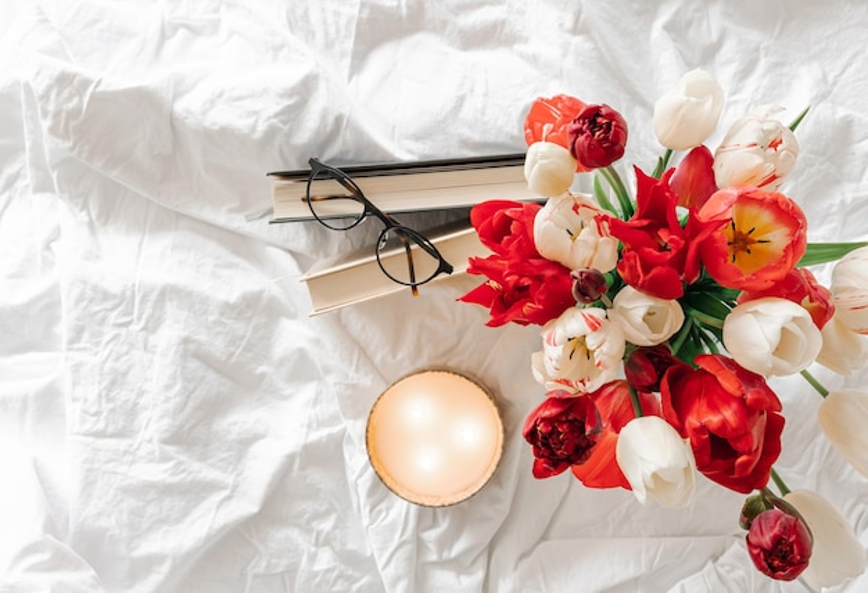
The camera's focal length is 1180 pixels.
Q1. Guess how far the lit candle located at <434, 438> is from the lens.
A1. ~0.928m

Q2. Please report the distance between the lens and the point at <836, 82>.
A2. ~0.943m

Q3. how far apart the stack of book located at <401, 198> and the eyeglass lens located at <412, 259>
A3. ~0.048m

